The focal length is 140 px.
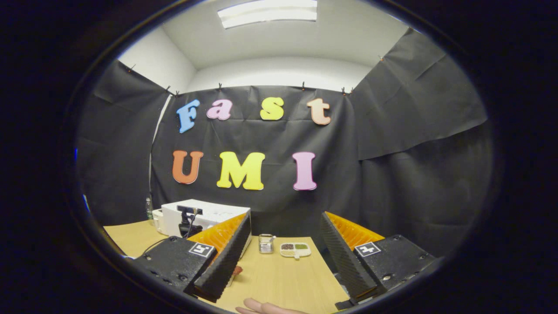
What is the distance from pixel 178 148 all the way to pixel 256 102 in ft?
2.700

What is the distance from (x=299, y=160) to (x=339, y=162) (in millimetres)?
306

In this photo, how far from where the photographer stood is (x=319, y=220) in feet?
2.936

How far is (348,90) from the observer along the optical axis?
113.2cm

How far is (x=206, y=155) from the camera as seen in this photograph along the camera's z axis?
1.003 m

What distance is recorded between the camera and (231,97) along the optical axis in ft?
3.700

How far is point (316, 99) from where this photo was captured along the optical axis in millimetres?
1088

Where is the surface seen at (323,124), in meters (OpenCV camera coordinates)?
(0.334, -0.318, 1.033)

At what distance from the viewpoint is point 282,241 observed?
2.409 ft

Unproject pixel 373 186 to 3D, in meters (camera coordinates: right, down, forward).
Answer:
(0.622, 0.199, 0.770)

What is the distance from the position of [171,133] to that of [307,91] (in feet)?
4.391

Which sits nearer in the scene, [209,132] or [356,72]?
[209,132]

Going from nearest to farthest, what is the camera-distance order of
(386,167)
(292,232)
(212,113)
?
(386,167)
(292,232)
(212,113)

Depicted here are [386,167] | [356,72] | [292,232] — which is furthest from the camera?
[356,72]

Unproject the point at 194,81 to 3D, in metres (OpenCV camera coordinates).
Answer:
(-1.409, -1.437, 1.580)

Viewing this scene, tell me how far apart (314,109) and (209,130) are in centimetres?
91.1

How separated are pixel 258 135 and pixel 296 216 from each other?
28.98 inches

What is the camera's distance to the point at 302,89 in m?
1.133

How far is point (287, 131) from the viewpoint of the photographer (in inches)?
40.84

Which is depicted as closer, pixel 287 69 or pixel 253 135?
pixel 253 135

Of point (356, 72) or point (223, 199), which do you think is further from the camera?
point (356, 72)

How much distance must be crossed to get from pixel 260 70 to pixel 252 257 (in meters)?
2.165

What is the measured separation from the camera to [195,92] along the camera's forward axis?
109.4 cm
